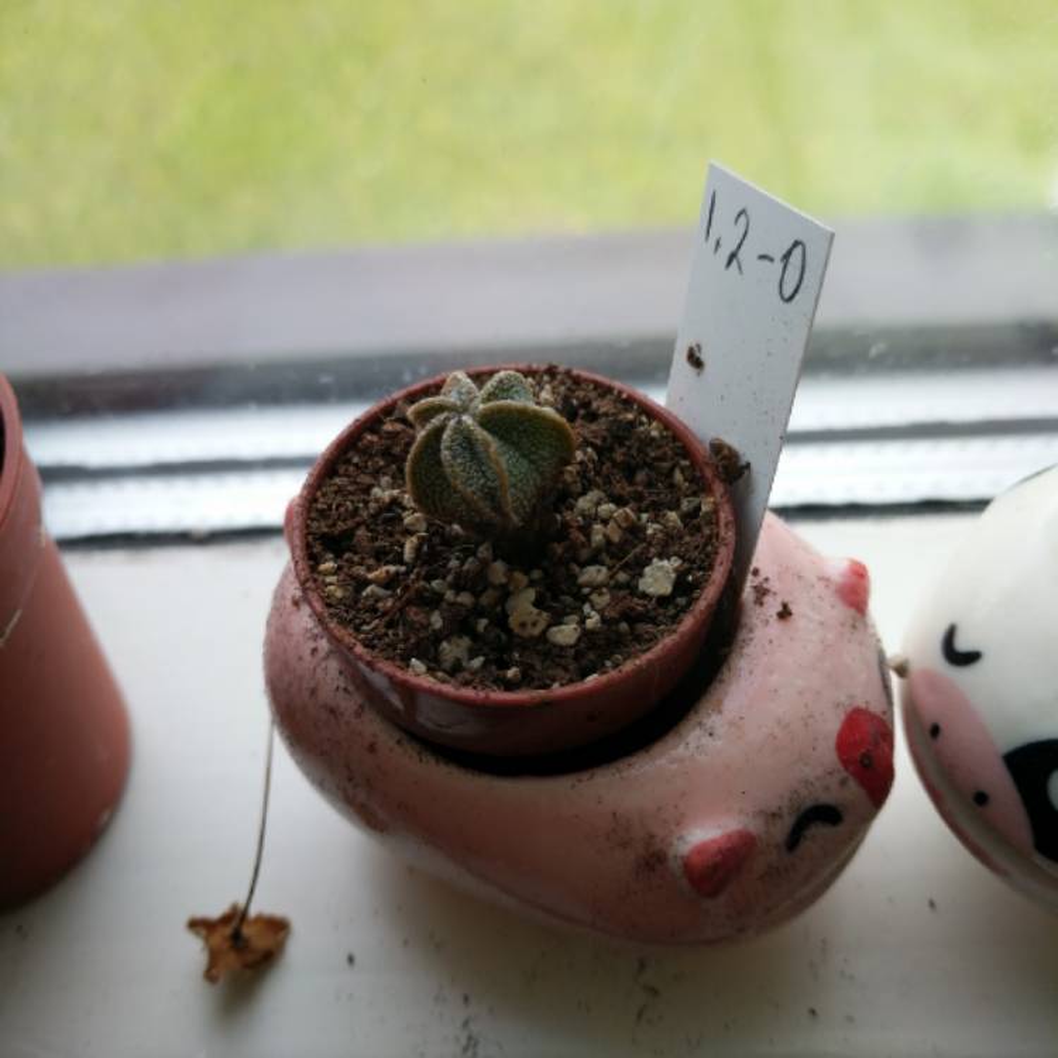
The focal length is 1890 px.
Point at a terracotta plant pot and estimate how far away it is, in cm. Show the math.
Location: (519, 708)
Edges: (316, 619), (706, 632)
Apparent span = √((706 − 316)² + (632 − 619)²) = 390 px
True span ≈ 4.9 cm
Distance = focal length × true span ÷ apparent span = 1890 × 4.9 ÷ 390 = 23.7 cm
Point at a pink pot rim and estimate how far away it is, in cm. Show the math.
Location: (515, 697)
Edges: (295, 562), (731, 553)
Apparent span = √((731 − 295)² + (562 − 553)²) = 436 px
True span ≈ 5.5 cm
Distance = focal length × true span ÷ apparent span = 1890 × 5.5 ÷ 436 = 23.8 cm
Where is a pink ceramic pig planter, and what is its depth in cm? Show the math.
Location: (638, 790)
Edges: (291, 748), (888, 765)
Apparent span = √((888 − 291)² + (765 − 748)²) = 597 px
True span ≈ 7.7 cm
Distance = focal length × true span ÷ apparent span = 1890 × 7.7 ÷ 597 = 24.4 cm
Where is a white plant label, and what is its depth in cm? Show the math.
Location: (746, 332)
Edges: (738, 586), (751, 184)
Apparent span = √((751 − 738)² + (586 − 184)²) = 402 px
True span ≈ 5.1 cm
Distance = focal length × true span ÷ apparent span = 1890 × 5.1 ÷ 402 = 24.0 cm
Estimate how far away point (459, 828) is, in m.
0.246
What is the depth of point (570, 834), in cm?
24.2
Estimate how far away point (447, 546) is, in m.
0.251
